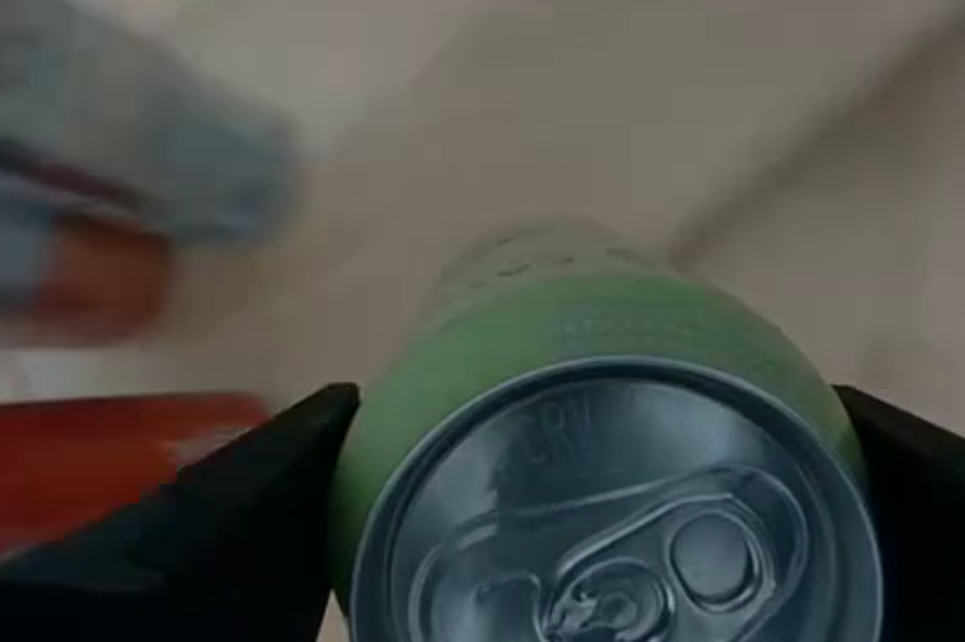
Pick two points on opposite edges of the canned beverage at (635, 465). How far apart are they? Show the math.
Real size: about 5.4 cm
Opposite edges: (338, 467), (859, 464)
Size in pixels = sqrt((859 - 338)^2 + (467 - 464)^2) = 521 px
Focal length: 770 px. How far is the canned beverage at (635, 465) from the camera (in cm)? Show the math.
Depth = focal length * real size / size in pixels = 770 * 5.4 / 521 = 8.0 cm
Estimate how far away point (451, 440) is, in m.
0.073
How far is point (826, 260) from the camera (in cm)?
25.9
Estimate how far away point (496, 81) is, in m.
0.246
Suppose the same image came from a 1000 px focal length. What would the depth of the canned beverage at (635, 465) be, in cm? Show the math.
Depth = focal length * real size / size in pixels = 1000 * 5.4 / 521 = 10.4 cm
